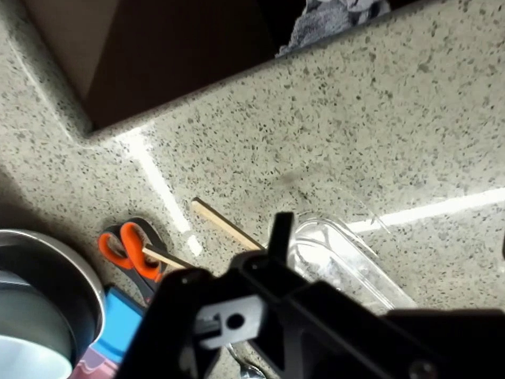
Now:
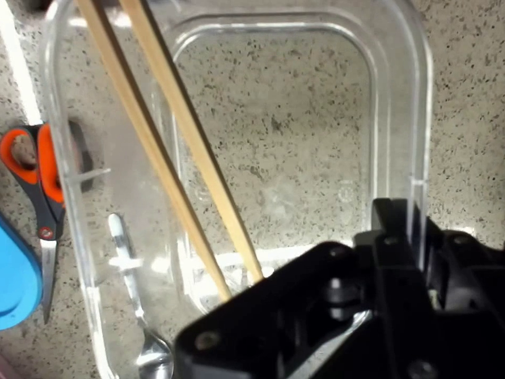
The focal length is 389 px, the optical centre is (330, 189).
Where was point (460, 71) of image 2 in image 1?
[479, 115]
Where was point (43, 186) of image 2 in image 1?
[136, 269]
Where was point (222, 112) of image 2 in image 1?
[254, 191]
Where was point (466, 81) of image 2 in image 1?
[487, 124]
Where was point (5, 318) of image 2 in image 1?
hidden
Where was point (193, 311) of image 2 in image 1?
hidden
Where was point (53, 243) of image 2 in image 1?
hidden
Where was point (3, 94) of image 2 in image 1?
[89, 203]
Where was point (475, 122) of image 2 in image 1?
out of view
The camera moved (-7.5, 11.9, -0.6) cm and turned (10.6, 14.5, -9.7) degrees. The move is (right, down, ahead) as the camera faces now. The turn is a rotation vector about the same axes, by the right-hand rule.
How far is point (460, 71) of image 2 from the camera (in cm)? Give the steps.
In image 1: (479, 115)
Lens distortion: small
Corrected for the turn = (479, 115) rotated by (-10.6, -14.5, 9.7) degrees = (377, 206)
Disparity in y = 206 − 71 = 135 px
Pixels from centre = 206 − 189 = 17 px
Depth = (focal length × move down − pixels from centre × move ahead) ÷ disparity = (389 × 11.9 − 17 × (-0.6)) ÷ 135 = (4629.1 − (-10.2)) ÷ 135 = 4639.3 ÷ 135 = 34.4 cm
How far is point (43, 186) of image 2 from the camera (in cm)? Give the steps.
In image 1: (136, 269)
Lens distortion: small
Corrected for the turn = (136, 269) rotated by (-10.6, -14.5, 9.7) degrees = (-46, 319)
Disparity in y = 319 − 186 = 133 px
Pixels from centre = 319 − 189 = 130 px
Depth = (focal length × move down − pixels from centre × move ahead) ÷ disparity = (389 × 11.9 − 130 × (-0.6)) ÷ 133 = (4629.1 − (-78)) ÷ 133 = 4707.1 ÷ 133 = 35.4 cm
